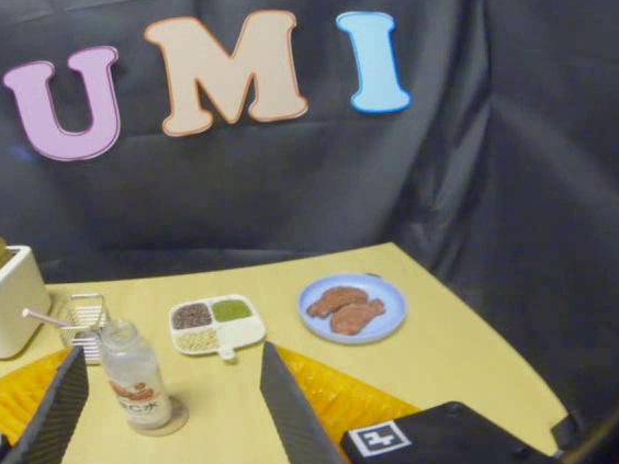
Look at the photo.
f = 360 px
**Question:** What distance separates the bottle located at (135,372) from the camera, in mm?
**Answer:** 312

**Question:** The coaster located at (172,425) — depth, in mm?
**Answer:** 388

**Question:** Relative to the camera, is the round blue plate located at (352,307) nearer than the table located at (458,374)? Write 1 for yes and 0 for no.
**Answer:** 0

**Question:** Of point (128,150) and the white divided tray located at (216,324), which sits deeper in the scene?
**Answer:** point (128,150)

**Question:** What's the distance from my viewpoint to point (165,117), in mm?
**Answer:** 739

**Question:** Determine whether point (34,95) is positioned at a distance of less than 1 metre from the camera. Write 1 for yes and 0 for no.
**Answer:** 1

